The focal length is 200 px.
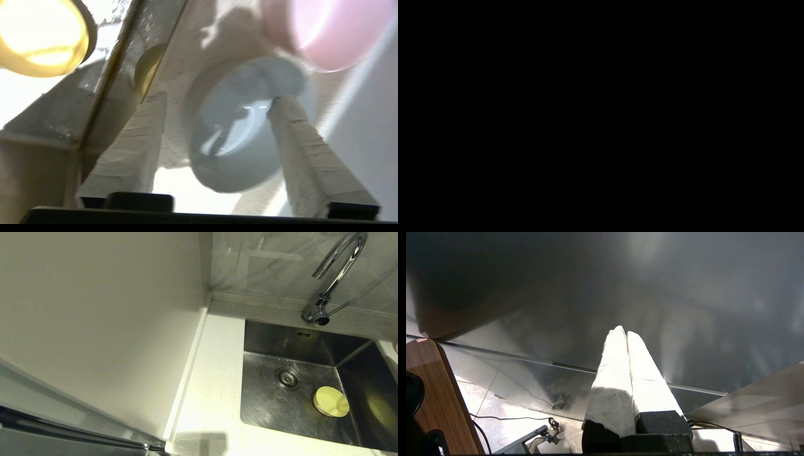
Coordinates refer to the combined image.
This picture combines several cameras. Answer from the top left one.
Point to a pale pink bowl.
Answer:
[329, 30]

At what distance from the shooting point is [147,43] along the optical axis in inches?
13.48

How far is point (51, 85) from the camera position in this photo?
311 millimetres

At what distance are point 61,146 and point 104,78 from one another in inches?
5.44

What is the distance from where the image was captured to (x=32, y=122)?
31.4 cm

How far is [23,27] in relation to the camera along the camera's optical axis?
276mm

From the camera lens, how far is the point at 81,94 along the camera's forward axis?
0.330 meters

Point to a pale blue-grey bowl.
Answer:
(230, 149)

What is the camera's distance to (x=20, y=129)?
0.311 meters

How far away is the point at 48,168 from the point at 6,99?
119 mm

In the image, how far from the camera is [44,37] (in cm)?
28.4

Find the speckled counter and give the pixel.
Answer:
(193, 41)

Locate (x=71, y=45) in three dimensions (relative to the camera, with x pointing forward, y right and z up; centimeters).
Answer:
(29.5, -19.1, 10.1)

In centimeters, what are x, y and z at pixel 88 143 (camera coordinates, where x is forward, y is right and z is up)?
(34.9, -19.5, -5.5)

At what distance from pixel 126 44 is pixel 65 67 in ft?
0.322

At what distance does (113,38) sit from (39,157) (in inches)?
8.87

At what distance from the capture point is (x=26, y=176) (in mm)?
292
